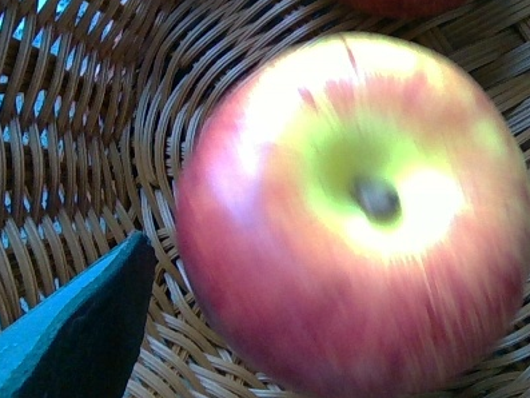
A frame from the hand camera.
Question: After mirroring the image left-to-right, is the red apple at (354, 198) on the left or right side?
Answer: Left.

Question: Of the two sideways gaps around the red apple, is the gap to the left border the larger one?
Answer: Yes.

